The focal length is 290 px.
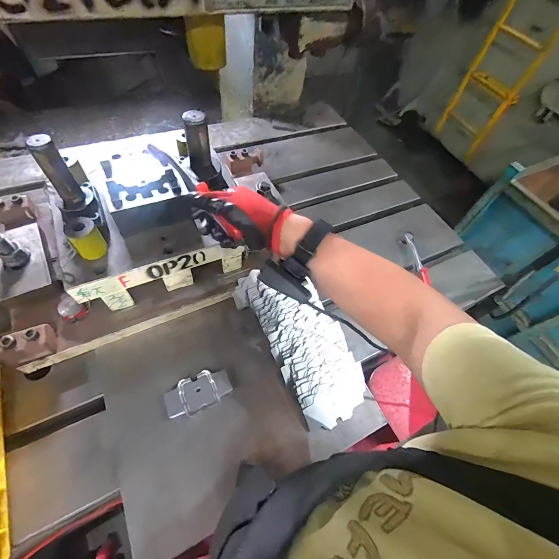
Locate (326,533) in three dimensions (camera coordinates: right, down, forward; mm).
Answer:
(36, 192, 219)

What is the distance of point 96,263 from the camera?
1.525ft

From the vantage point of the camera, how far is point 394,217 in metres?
0.807

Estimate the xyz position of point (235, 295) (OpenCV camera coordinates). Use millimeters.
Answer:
(-89, 31, 583)

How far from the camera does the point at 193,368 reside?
1.732 feet

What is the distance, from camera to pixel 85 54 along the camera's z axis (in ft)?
4.986

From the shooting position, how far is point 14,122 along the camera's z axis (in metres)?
1.521

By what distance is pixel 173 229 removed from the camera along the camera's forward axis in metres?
0.516

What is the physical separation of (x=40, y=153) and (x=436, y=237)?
33.29 inches

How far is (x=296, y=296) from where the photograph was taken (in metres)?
0.363

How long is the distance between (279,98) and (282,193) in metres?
0.485

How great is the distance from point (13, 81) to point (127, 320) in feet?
5.794

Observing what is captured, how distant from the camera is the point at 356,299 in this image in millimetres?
353

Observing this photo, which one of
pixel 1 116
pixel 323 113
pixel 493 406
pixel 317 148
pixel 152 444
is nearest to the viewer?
pixel 493 406

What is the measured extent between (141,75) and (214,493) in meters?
2.007

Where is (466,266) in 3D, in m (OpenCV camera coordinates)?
(0.485, -0.034, 0.752)

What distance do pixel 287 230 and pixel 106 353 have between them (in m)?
0.393

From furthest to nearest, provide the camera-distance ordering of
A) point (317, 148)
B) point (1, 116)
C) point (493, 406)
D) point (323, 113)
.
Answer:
point (1, 116) > point (323, 113) > point (317, 148) > point (493, 406)

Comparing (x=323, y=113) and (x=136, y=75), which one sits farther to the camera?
(x=136, y=75)

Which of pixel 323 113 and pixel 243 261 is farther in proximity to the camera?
pixel 323 113

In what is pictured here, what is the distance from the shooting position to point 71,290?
0.442 metres

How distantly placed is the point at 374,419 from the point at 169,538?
367 mm

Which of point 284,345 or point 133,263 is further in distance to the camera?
point 284,345
